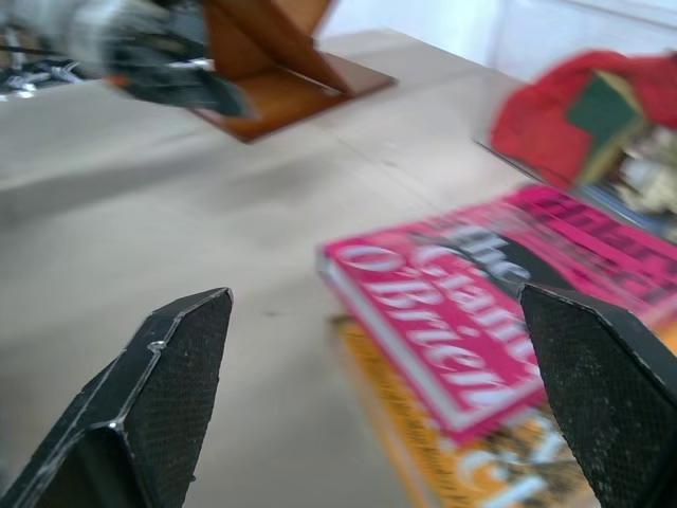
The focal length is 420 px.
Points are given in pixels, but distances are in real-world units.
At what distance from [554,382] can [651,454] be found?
0.03 m

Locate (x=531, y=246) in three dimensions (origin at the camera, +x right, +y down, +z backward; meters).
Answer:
(0.142, -0.004, -0.295)

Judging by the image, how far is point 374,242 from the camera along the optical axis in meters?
0.30

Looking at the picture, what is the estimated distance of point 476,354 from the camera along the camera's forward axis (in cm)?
22.5

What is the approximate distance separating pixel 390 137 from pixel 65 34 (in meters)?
0.34

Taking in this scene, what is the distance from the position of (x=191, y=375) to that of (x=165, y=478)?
0.02 m

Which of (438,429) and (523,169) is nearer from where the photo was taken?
(438,429)

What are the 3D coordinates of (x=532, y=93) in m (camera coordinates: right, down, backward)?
(0.209, -0.166, -0.431)

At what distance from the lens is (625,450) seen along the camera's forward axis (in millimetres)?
65

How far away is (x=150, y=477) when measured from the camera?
0.202ft

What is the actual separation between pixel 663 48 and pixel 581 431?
39.2 centimetres

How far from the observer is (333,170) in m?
0.45

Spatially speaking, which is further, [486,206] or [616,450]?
[486,206]

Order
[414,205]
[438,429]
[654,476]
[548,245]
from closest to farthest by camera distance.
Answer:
[654,476], [438,429], [548,245], [414,205]

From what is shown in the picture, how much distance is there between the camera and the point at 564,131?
16.34 inches

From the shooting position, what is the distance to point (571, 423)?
3.12 inches

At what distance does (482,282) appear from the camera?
26.7 centimetres

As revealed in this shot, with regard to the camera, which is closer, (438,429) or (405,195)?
(438,429)

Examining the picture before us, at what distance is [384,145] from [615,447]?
1.497ft

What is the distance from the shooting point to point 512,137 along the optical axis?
1.513ft

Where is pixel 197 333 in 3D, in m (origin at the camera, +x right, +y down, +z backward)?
(-0.027, 0.016, -0.082)

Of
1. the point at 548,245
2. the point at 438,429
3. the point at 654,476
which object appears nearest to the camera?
the point at 654,476

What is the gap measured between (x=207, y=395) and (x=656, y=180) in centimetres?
43.3
